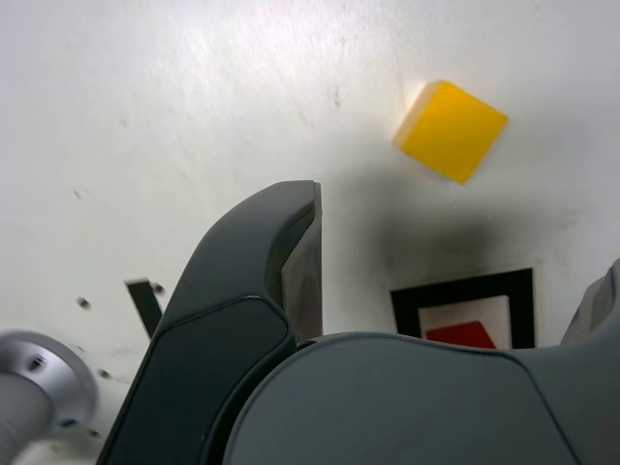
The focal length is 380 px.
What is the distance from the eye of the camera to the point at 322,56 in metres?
0.221

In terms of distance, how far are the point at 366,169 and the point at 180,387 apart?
199 millimetres

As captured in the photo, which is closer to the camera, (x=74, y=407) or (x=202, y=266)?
(x=202, y=266)

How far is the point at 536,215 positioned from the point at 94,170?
294 mm

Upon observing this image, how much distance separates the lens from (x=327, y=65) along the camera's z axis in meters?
0.222

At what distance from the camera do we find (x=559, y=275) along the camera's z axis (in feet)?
0.836

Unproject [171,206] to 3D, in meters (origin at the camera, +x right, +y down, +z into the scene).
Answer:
(-0.093, -0.018, 0.260)

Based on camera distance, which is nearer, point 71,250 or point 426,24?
point 426,24

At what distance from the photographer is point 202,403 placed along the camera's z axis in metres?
0.060

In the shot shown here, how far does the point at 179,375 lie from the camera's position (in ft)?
0.213

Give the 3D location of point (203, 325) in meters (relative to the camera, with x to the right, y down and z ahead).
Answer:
(-0.020, 0.018, 0.072)

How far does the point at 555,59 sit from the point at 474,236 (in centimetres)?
11.2

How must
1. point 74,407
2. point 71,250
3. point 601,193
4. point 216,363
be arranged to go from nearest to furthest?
point 216,363
point 601,193
point 71,250
point 74,407

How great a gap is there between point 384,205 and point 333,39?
105 mm

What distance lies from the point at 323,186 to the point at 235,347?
0.616 feet

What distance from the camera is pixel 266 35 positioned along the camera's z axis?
219mm

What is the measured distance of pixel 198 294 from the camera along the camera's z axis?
79 mm

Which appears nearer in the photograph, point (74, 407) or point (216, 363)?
point (216, 363)

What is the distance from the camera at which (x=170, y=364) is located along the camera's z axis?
0.067 metres

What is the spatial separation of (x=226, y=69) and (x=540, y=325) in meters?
0.275

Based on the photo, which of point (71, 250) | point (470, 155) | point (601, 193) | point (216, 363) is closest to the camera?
point (216, 363)

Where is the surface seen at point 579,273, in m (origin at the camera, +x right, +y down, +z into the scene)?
(0.184, 0.027, 0.253)

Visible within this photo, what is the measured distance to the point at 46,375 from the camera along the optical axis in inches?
11.69
